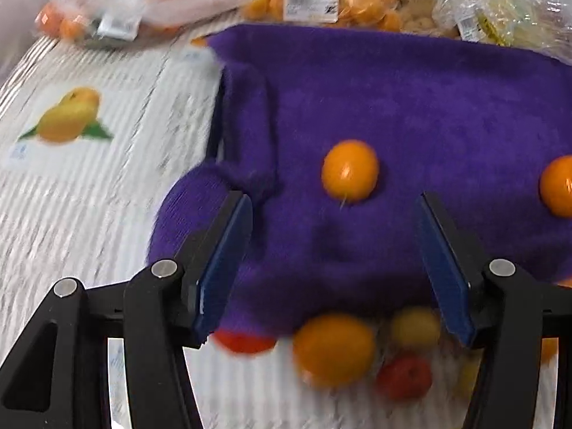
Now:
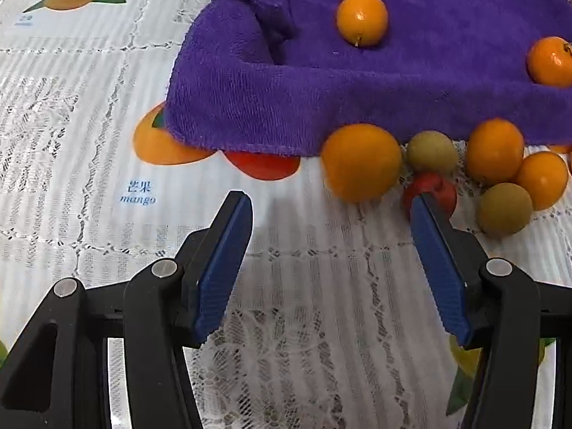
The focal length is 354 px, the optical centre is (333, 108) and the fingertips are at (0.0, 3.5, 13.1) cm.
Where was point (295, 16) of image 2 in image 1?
[281, 166]
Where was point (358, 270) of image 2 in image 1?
out of view
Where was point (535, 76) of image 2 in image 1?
[549, 205]
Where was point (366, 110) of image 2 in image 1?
[347, 289]
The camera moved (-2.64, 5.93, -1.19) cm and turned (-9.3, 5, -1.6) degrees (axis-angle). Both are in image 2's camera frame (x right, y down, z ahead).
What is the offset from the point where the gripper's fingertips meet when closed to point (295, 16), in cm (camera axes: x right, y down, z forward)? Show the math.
In image 1: (281, 166)
Lens distortion: small
Corrected for the turn = (281, 166) rotated by (9.3, -5, 1.6) degrees = (249, 107)
Disparity in y = 107 - 16 = 91 px
Pixels from centre = 107 - 108 = -1 px
Depth = (focal length × move down - pixels from centre × move ahead) / disparity = (354 × 5.93 - (-1) × (-1.19)) / 91 = (2099.22 - 1.19) / 91 = 2098.03 / 91 = 23.1 cm
Right of the camera ≈ -2.5 cm
Down from the camera ≈ -6.2 cm
Offset = (right, down, depth) - fingertips = (-2.5, -6.2, 23.1) - (0.0, 3.5, 13.1) = (-2.5, -9.7, 10.0) cm
Between the fingers? no
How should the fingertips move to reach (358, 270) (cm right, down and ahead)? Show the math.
In image 1: out of view, so can't triangulate
Estimated depth ≈ 13.6 cm
Right of the camera ≈ 1.0 cm
Down from the camera ≈ 6.7 cm
Offset = (right, down, depth) - fingertips = (1.0, 6.7, 13.6) - (0.0, 3.5, 13.1) = (1.0, 3.2, 0.5) cm
Between the fingers? no
